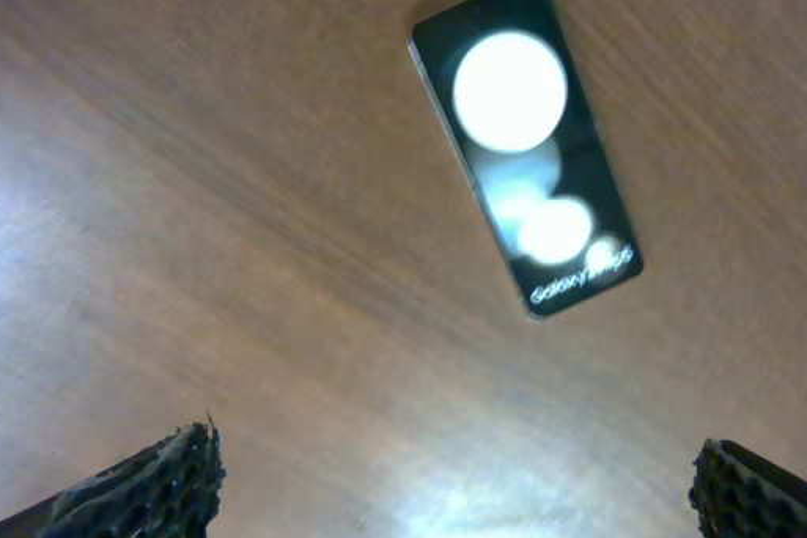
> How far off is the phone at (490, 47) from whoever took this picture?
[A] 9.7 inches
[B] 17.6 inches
A
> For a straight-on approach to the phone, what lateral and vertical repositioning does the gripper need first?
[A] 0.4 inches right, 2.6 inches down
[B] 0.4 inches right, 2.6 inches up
B
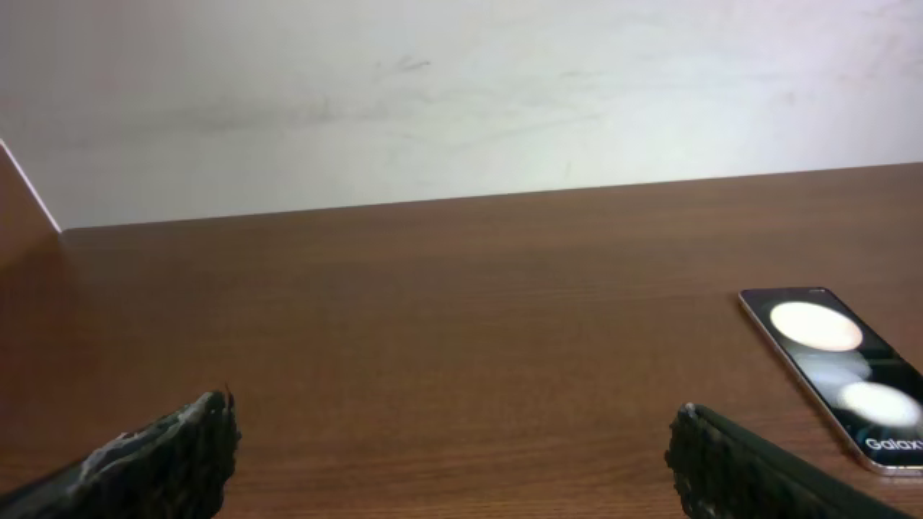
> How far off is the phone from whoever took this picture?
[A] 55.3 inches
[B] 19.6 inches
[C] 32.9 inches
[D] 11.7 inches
D
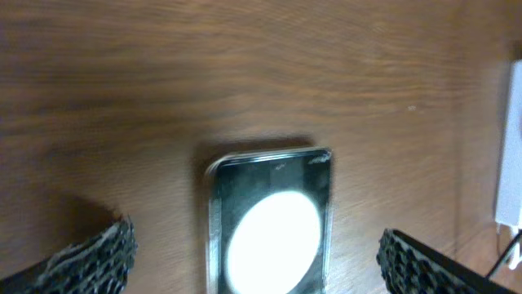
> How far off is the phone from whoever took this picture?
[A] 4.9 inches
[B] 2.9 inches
A
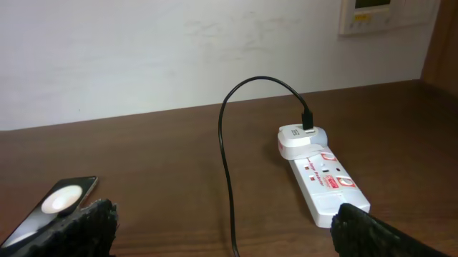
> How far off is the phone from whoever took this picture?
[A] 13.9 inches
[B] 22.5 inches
A
